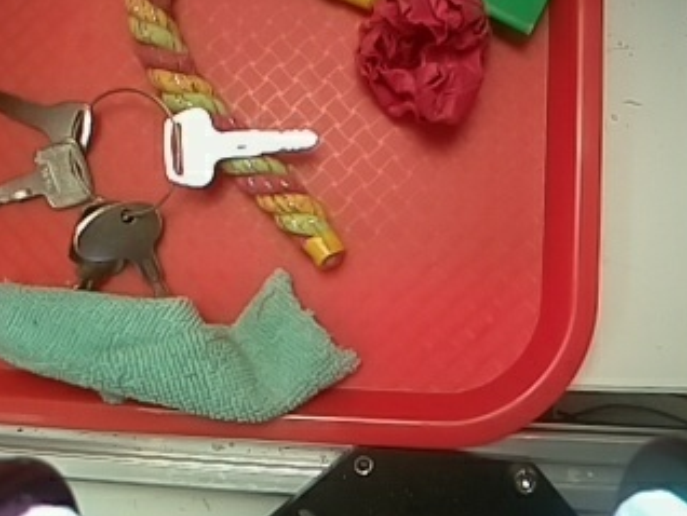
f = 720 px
dist the spot at (217,452) to the spot at (539,137)?
A) 25.4 cm B) 17.7 cm
Answer:
B
Checking: how far is the spot at (217,452) from my camera right now?
A) 51.1 cm B) 27.5 cm
Answer:
B
From where this photo was taken, how far away is the spot at (539,137)?
A) 28.3 cm B) 16.0 cm C) 50.1 cm
Answer:
A
Work out how far the spot at (48,225) is from the spot at (474,264).
A) 16.8 cm B) 10.0 cm
Answer:
A
What's the z-distance of the spot at (474,264) from the camera?
A) 53.9 cm B) 28.0 cm
Answer:
B
How far from the spot at (610,46) is the spot at (400,154)?
A) 18.3 cm B) 9.9 cm
Answer:
B
what is distance of the spot at (400,154) to the camera
A) 15.5 cm B) 4.8 cm C) 8.6 cm D) 28.1 cm
Answer:
D
How far off is the spot at (48,225) from whoever took this picture?
A) 27.6 cm B) 45.2 cm C) 16.9 cm
Answer:
A
